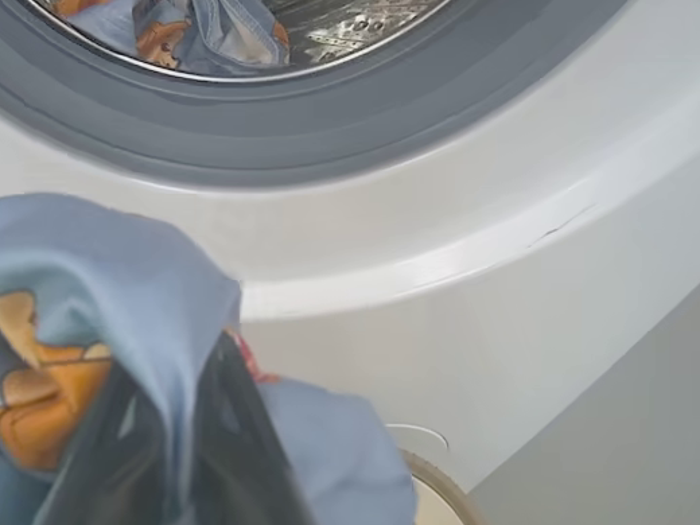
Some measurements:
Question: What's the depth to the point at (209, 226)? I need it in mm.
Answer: 317 mm

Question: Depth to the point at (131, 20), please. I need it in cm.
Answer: 31.7 cm

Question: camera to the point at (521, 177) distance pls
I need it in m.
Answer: 0.333 m

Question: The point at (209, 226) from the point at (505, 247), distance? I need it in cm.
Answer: 14.7 cm

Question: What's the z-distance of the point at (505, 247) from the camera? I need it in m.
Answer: 0.349 m

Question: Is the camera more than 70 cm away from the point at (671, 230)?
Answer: no

